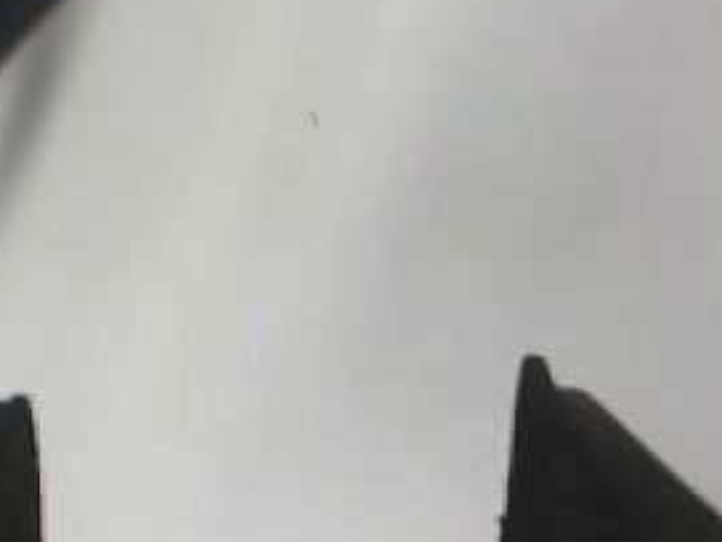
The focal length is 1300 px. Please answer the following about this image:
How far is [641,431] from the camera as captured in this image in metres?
0.339

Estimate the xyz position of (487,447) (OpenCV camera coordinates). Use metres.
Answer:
(0.032, 0.045, 0.340)

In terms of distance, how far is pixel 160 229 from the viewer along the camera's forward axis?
1.162 ft

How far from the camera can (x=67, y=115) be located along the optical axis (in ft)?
1.187

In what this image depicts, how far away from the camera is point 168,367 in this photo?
0.347 metres

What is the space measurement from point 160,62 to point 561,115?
113 millimetres

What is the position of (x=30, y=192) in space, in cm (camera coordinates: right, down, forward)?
(-9.2, -2.2, 35.8)

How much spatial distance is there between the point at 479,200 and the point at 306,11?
0.073m

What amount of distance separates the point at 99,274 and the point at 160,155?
0.037m

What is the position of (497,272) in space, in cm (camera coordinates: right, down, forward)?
(3.6, 0.0, 34.8)

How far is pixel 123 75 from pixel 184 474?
11.3cm

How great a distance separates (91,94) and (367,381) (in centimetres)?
11.2

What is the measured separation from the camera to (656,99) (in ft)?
1.168

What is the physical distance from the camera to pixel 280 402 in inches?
13.53

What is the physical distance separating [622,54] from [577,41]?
0.013 m

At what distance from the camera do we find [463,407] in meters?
0.342

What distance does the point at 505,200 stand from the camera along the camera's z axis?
0.352 m

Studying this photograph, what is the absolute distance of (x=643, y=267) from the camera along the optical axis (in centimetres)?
34.7
